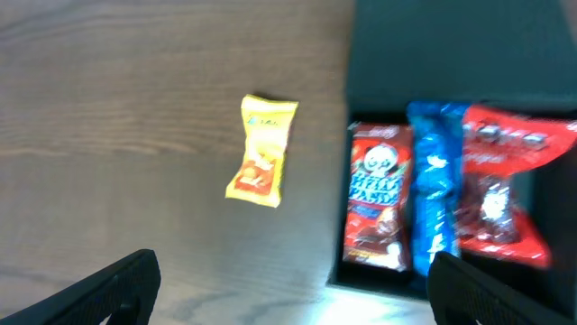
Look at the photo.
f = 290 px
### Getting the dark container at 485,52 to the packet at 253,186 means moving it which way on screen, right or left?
left

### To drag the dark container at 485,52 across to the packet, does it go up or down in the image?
down

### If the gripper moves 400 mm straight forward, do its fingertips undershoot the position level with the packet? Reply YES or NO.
NO.

